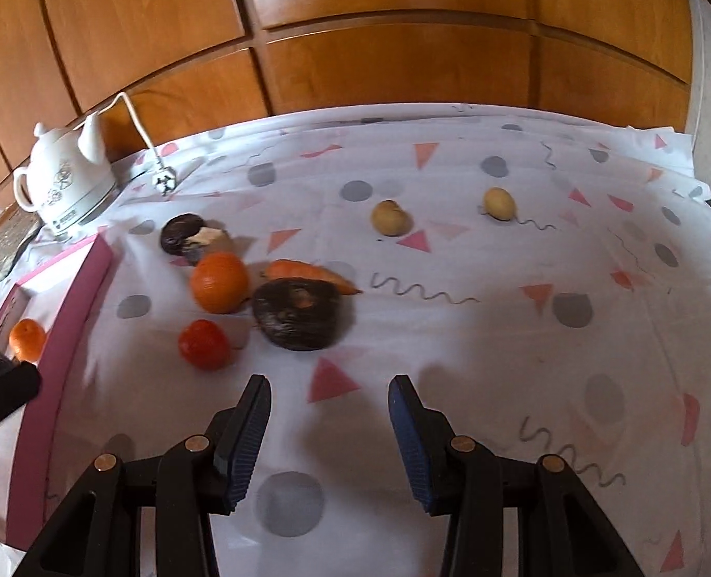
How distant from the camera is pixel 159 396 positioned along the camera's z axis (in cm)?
15.1

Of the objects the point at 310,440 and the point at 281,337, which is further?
the point at 281,337

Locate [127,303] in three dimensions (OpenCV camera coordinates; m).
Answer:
(-0.180, 0.010, 0.206)

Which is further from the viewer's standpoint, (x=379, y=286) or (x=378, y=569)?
(x=379, y=286)

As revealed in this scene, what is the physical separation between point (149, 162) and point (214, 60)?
0.643 ft

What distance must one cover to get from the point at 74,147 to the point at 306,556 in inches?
21.64

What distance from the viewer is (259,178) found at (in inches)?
11.86

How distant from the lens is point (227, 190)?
0.309 meters

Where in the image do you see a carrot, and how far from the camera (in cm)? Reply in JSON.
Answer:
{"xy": [308, 273], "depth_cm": 19.2}

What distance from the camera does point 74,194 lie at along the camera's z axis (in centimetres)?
32.0

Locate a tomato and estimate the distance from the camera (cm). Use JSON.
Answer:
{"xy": [204, 343], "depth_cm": 15.3}

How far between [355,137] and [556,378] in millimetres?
334

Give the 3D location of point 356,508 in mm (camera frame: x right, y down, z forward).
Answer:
(2, 91, 110)

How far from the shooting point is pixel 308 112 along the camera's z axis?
39.3 centimetres

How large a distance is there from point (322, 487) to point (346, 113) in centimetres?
42.6

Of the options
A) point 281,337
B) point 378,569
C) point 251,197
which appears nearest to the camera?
point 378,569

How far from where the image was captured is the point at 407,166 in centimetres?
28.8

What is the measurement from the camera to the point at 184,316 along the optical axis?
0.193m

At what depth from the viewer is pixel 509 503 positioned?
0.063 metres
